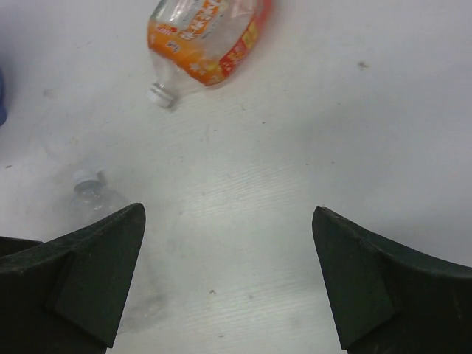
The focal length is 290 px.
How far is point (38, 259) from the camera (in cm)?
7.3
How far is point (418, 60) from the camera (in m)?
0.311
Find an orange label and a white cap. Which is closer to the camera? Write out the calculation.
Orange label: pixel (174, 46), depth ≈ 32.2 cm
White cap: pixel (158, 94), depth ≈ 35.5 cm
Compare the depths: 32.2 < 35.5
Answer: orange label
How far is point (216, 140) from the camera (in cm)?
36.0
